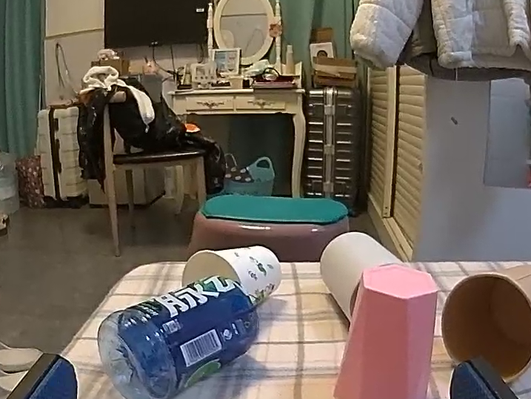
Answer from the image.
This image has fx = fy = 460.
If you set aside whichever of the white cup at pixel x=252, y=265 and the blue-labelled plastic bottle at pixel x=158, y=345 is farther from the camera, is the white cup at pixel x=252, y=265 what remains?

no

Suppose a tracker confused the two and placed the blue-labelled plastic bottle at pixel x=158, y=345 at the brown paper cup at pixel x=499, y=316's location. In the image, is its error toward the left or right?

right

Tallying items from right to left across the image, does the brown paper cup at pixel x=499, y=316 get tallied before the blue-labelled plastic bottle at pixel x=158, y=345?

yes

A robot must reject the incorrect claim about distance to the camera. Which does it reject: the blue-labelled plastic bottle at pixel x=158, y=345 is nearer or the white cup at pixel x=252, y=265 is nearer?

the white cup is nearer

